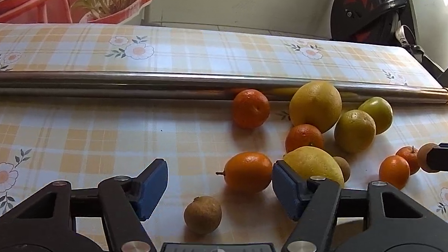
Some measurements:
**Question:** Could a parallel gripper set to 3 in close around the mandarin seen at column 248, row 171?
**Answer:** Yes

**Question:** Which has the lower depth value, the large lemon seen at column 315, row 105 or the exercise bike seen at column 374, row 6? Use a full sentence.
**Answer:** When the large lemon seen at column 315, row 105 and the exercise bike seen at column 374, row 6 are compared by distance to the camera, the closer is the large lemon.

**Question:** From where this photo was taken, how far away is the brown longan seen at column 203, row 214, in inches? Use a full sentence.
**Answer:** The distance from the camera to the brown longan seen at column 203, row 214 is 7.3 in.

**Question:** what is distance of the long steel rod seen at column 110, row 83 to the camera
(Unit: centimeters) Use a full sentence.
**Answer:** The estimated depth of the long steel rod seen at column 110, row 83 from the camera is 26.9 cm.

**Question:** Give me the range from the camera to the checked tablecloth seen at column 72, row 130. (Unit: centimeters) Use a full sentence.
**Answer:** The checked tablecloth seen at column 72, row 130 has a depth from the camera of 24.2 cm.

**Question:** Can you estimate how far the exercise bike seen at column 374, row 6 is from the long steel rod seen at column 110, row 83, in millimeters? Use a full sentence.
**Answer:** As the crow flies, the long steel rod seen at column 110, row 83 to the exercise bike seen at column 374, row 6 is 1207 mm.

